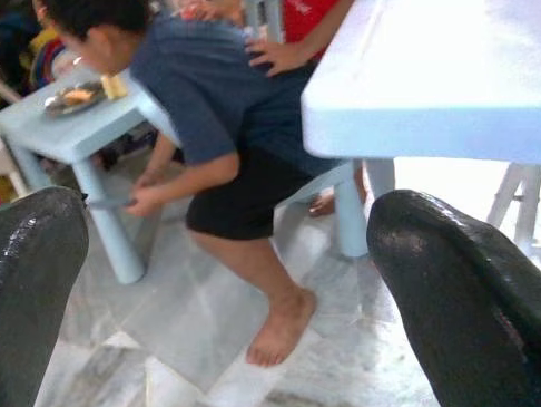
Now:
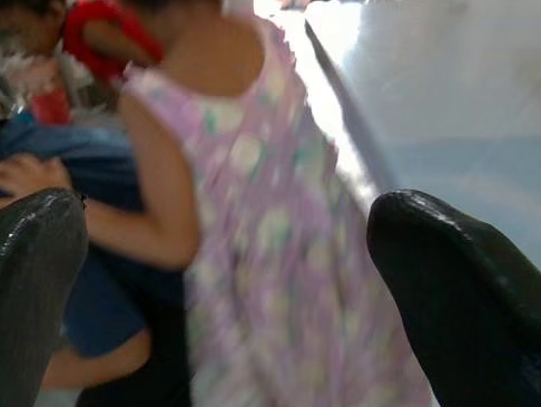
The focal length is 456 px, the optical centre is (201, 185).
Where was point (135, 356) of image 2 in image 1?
[226, 169]
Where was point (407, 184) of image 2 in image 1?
[361, 11]
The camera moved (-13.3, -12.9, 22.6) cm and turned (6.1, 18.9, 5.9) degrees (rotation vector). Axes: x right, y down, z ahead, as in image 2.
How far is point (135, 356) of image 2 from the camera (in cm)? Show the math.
Same point in image 1: (226, 169)
Lens distortion: small
Corrected for the turn = (226, 169) rotated by (-6.1, -18.9, -5.9) degrees = (73, 224)
Parallax in y = 224 - 356 = -132 px
Pixels from centre = 224 - 185 = 39 px
Depth = (focal length * move down - pixels from centre * move ahead) / parallax = (456 * (-12.9) - 39 * 22.6) / (-132) = (-5882.4 - 881.4) / (-132) = -6763.8 / (-132) = 51.2 cm
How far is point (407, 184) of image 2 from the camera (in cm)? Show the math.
Same point in image 1: (361, 11)
Lens distortion: small
Corrected for the turn = (361, 11) rotated by (-6.1, -18.9, -5.9) degrees = (188, 65)
Parallax in x = 188 - 407 = -219 px
Pixels from centre = 188 - 201 = -13 px
Depth = (focal length * move right - pixels from centre * move ahead) / parallax = (456 * (-13.3) - (-13) * 22.6) / (-219) = (-6064.8 - (-293.8)) / (-219) = -5771 / (-219) = 26.4 cm
